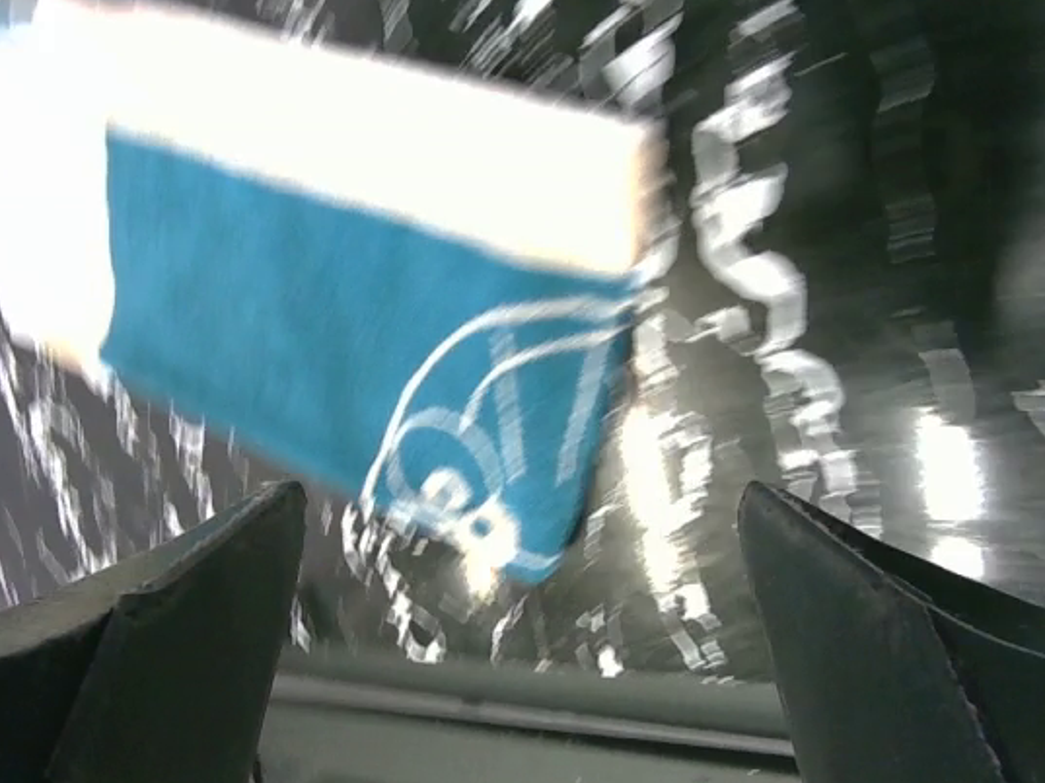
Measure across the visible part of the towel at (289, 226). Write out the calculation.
True size ~ 18.6 cm
Edges: (235, 431), (337, 51)
Apparent size = sqrt((337 - 235)**2 + (431 - 51)**2) = 393 px
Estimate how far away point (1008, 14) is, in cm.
22.6
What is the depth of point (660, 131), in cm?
27.9
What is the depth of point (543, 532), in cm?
32.3
